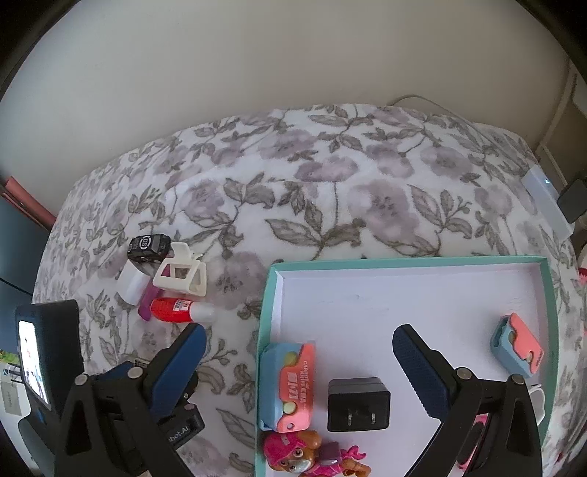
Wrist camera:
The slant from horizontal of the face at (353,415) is 1 degree.
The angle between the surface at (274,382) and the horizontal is 2 degrees.
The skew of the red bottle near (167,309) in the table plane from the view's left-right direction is 2 degrees.
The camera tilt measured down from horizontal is 61 degrees.
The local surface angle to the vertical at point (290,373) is 67 degrees.
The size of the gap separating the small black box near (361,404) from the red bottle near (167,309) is 0.12 m.
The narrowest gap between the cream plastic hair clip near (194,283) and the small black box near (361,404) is 0.14 m.
